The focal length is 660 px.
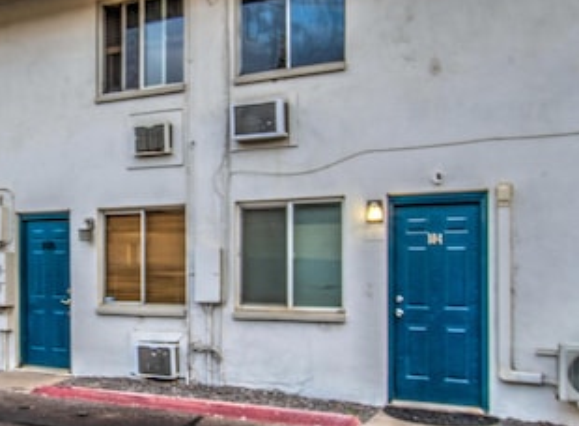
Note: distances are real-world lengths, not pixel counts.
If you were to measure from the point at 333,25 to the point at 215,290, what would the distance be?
3.50 meters

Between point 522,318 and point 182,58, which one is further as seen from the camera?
point 182,58

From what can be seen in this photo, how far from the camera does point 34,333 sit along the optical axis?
9.49m

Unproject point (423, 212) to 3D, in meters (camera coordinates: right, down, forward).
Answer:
(1.42, -0.02, 7.44)

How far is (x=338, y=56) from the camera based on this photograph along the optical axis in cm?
780

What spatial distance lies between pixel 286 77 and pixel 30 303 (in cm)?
510

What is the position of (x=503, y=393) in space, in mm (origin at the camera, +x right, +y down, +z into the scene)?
(2129, 1813, 7096)

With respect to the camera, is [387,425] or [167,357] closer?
[387,425]

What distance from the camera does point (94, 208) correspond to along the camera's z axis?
351 inches

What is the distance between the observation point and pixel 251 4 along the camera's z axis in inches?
325

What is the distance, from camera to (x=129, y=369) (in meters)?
8.73

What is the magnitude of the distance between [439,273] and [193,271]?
2.99 meters

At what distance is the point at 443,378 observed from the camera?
7374 mm

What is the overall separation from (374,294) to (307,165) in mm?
1662

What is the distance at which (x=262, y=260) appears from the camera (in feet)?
26.8

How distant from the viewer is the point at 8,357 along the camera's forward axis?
31.1 ft

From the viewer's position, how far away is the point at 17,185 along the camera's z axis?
9382 millimetres

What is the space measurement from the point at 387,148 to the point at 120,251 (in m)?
3.91

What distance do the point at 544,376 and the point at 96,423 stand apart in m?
4.61

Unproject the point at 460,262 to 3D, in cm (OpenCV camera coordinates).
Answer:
(177, 51, 729)

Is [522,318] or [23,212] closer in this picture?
[522,318]
